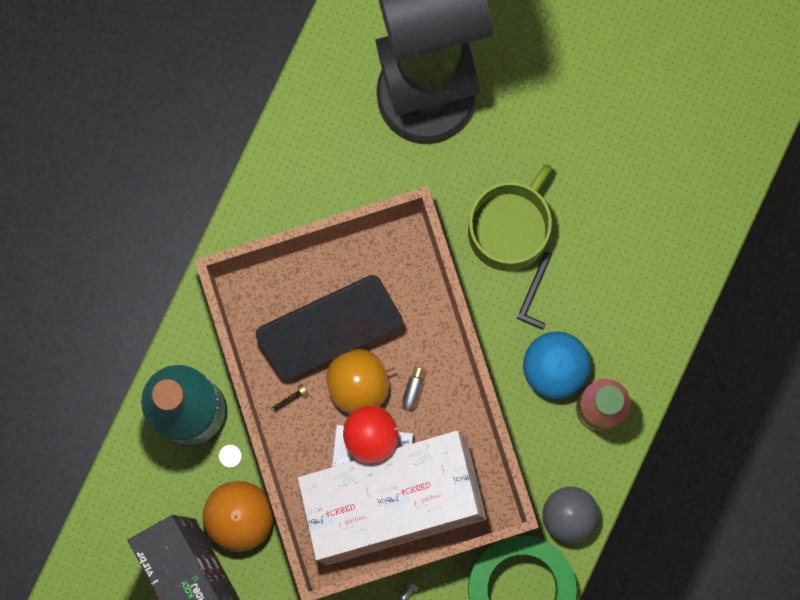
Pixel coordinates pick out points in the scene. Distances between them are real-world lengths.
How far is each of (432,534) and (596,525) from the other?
0.18 m

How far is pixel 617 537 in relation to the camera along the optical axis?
346.5 centimetres

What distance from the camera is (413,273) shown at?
9.243ft

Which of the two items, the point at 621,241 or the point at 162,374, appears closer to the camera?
the point at 162,374

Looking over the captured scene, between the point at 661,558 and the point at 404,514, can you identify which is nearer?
the point at 404,514

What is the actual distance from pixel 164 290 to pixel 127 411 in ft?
2.33

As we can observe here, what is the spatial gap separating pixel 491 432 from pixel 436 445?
4.49 inches

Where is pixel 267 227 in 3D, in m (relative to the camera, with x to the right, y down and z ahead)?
(-0.147, -0.080, 2.826)

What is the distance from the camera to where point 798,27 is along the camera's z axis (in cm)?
284.6

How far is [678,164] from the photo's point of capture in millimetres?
2832

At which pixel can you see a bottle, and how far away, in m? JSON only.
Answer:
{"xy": [184, 405], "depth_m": 2.550}

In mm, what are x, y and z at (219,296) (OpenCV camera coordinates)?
(-198, -4, 2796)

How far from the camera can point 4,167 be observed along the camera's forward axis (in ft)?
11.55

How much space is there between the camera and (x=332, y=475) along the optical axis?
2727 mm

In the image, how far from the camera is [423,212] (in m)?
2.78

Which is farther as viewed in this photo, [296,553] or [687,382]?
[687,382]

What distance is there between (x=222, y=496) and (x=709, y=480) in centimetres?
96.1

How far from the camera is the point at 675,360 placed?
281.0cm
